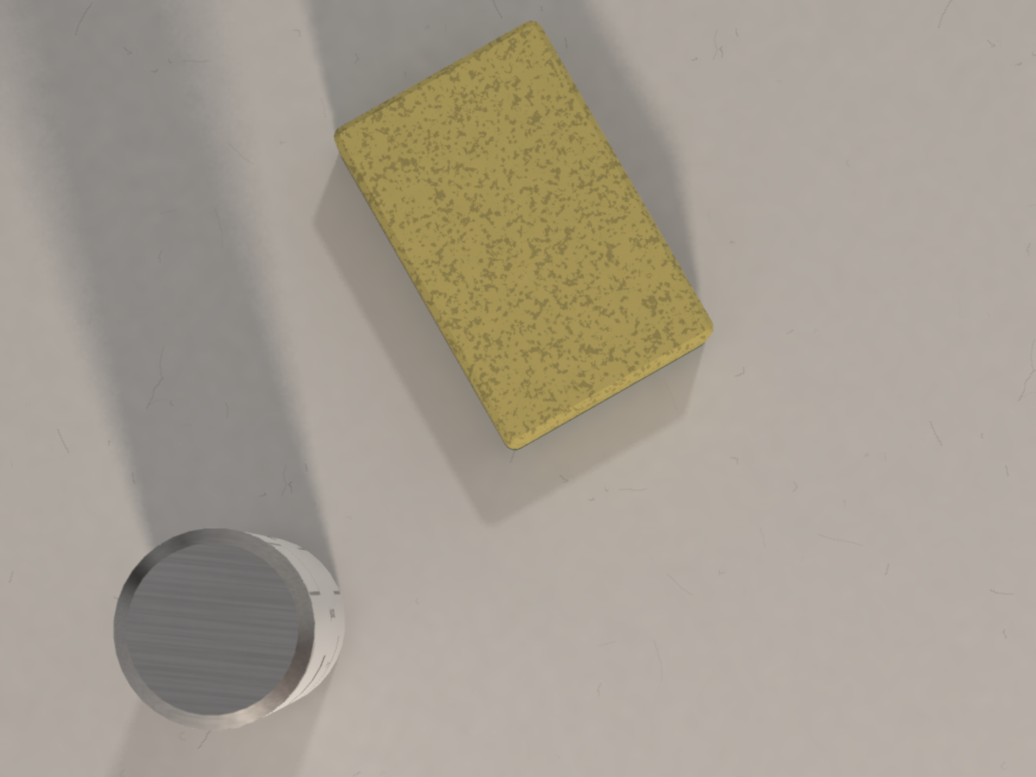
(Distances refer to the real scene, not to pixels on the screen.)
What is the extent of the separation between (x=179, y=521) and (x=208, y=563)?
5.39 inches

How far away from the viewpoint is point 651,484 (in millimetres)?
843

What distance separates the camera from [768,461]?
843mm

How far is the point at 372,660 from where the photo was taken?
839 millimetres

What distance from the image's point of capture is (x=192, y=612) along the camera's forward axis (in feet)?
2.317

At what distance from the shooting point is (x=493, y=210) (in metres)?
0.818

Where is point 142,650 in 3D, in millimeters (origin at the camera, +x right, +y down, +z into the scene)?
(-98, 68, 705)

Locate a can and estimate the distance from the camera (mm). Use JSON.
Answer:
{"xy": [226, 627], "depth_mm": 706}

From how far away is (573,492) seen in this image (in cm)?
84.2

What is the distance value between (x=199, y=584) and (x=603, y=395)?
162mm

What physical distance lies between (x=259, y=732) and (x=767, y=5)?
27.8 centimetres

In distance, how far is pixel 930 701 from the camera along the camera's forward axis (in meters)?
0.838

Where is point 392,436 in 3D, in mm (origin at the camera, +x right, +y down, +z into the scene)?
(-39, 15, 844)

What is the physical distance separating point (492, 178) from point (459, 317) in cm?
4.3

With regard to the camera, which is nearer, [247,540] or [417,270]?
[247,540]

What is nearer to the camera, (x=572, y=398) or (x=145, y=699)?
(x=145, y=699)

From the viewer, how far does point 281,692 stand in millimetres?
707

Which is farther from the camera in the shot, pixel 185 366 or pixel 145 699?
pixel 185 366
